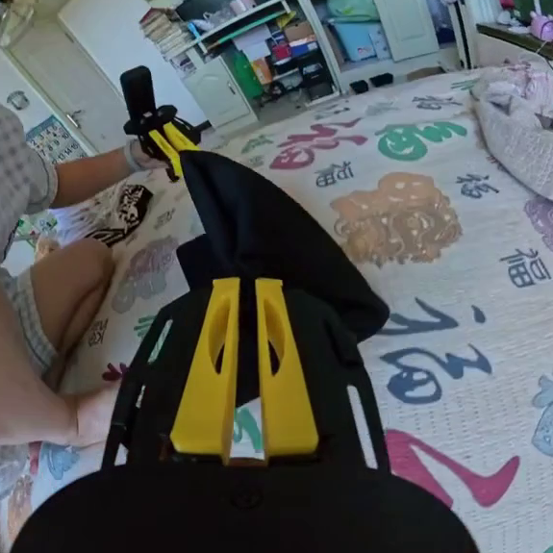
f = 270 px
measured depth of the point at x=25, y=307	37.0 cm
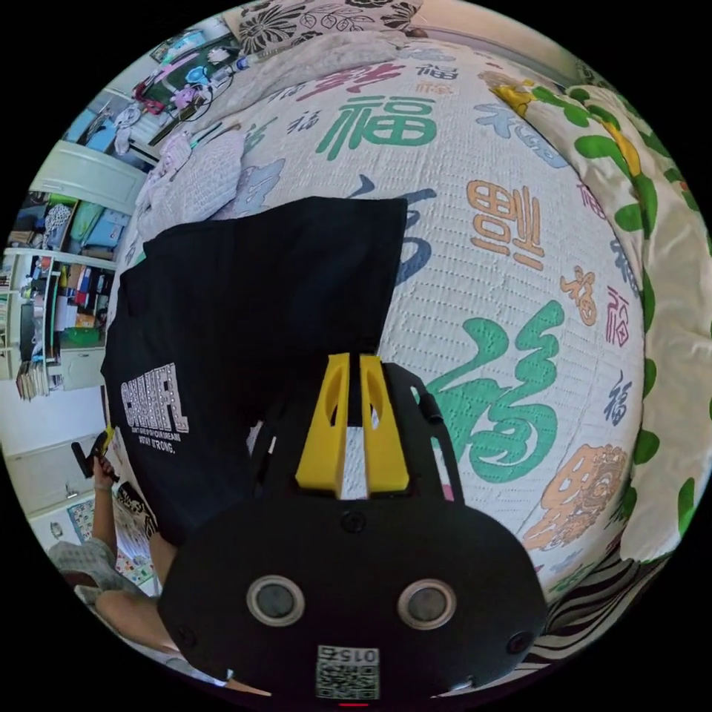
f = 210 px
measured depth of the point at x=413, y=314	14.4 cm
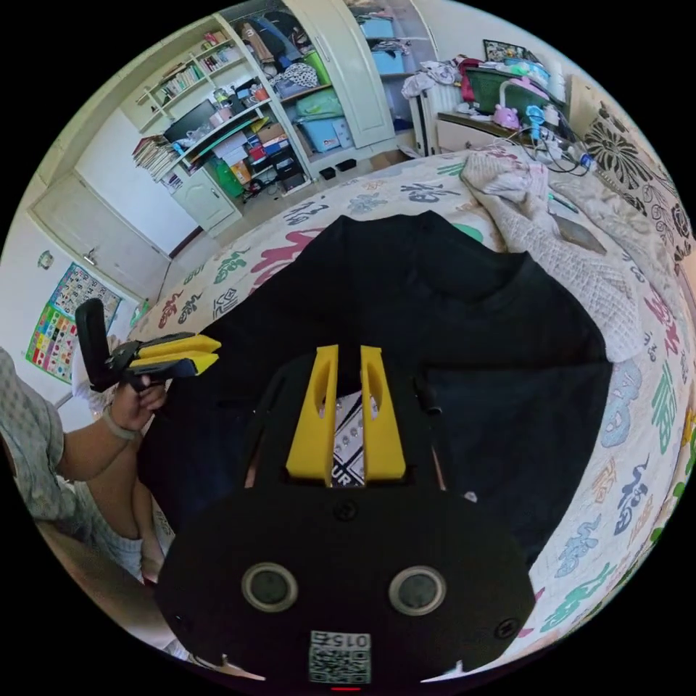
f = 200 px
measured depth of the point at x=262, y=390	22.0 cm
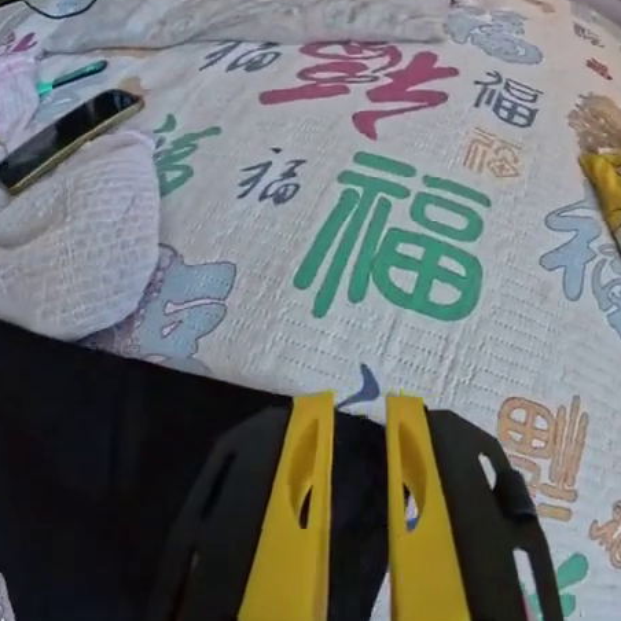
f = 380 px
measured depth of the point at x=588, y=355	23.8 cm
